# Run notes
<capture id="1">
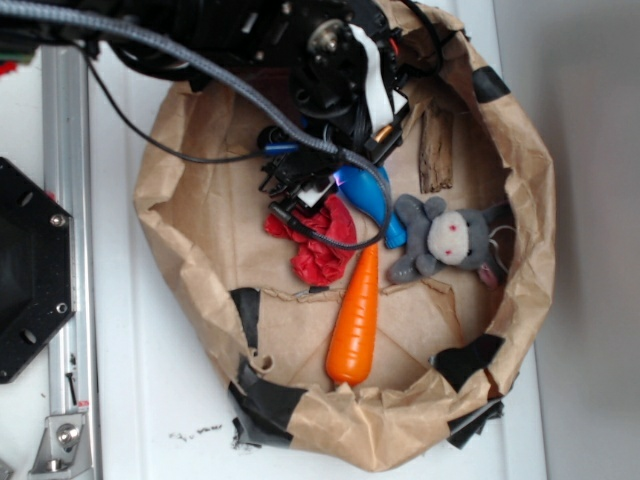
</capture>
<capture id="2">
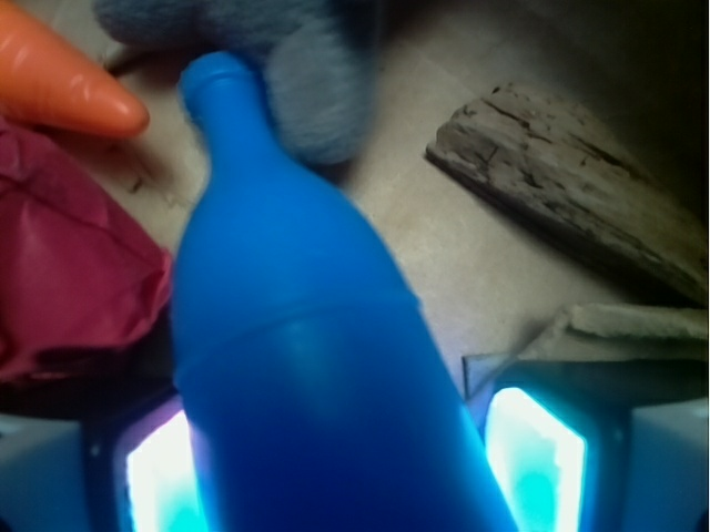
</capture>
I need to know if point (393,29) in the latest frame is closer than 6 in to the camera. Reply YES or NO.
YES

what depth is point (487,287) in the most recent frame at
Approx. 3 in

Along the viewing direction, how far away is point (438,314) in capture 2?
Approx. 3 in

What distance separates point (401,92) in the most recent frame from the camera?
Approx. 3 in

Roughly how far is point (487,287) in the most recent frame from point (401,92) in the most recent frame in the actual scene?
Approx. 2 in

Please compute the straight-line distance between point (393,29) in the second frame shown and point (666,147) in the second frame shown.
Approx. 3 in

